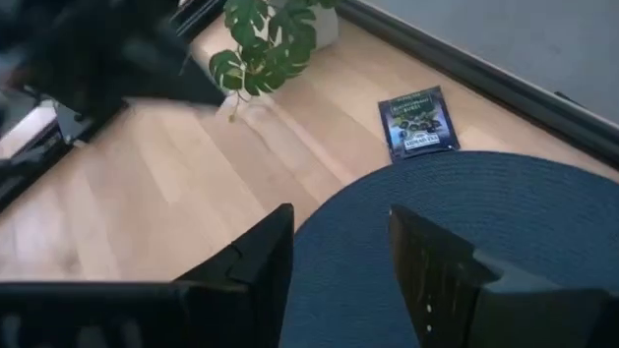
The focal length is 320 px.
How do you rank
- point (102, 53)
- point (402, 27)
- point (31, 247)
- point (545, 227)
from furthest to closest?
point (31, 247) → point (402, 27) → point (545, 227) → point (102, 53)

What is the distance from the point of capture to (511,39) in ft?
1.076

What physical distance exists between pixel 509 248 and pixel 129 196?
0.443 metres

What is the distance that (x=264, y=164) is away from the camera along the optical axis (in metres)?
0.374

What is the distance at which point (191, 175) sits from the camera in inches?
15.96

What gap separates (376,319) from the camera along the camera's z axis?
267 millimetres

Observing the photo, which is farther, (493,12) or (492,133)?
(493,12)

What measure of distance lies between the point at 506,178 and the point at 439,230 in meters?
0.236

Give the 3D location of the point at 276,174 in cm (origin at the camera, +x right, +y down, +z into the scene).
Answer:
(-3.8, 0.1, 36.2)

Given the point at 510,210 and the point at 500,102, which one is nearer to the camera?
the point at 510,210

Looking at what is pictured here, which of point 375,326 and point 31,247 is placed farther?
point 31,247

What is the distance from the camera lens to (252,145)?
391mm

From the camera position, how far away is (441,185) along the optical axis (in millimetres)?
294

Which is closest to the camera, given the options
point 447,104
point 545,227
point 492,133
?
point 545,227

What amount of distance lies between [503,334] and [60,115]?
0.661m

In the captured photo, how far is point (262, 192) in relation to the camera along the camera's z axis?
14.16 inches

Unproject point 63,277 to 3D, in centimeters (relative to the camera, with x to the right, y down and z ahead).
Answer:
(-32.3, 13.6, 41.0)

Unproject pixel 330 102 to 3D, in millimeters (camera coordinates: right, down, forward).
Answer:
(24, -85, 378)

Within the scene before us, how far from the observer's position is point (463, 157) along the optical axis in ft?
0.974

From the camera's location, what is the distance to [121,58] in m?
0.163

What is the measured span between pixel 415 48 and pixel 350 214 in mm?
202

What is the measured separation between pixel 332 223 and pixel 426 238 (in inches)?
9.36

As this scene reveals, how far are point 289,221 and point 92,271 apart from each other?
416 millimetres
